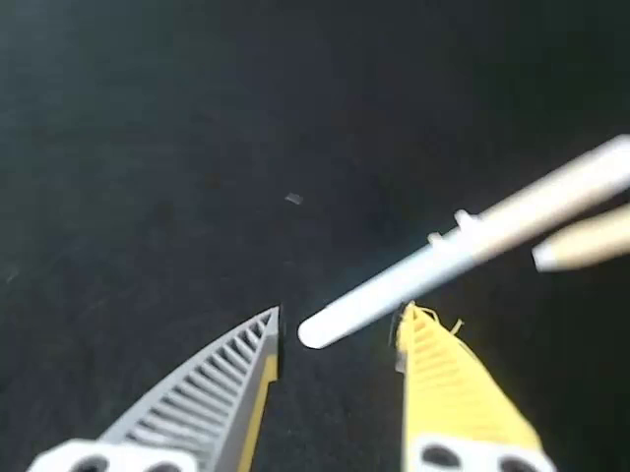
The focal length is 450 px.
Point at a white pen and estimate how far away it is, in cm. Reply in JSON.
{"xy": [472, 241], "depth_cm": 17.7}
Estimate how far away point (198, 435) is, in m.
0.083
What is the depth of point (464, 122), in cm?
18.6
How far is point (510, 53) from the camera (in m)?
0.187
